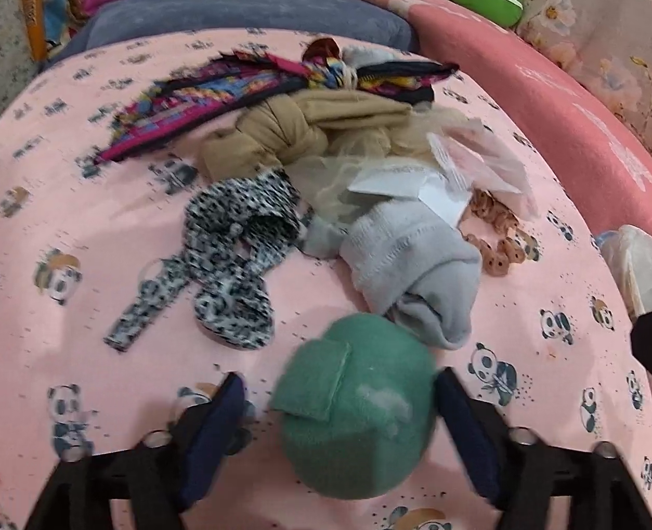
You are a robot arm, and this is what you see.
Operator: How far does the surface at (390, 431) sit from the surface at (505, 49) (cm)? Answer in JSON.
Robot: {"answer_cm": 77.1}
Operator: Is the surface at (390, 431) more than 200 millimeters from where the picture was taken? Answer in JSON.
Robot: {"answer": false}
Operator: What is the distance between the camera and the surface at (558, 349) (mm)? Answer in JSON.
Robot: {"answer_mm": 165}
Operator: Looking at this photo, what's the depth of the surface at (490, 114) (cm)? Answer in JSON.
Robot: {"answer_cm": 33.8}
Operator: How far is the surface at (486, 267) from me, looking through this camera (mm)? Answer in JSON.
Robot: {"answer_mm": 182}
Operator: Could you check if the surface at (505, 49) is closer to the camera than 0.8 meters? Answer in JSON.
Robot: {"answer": true}
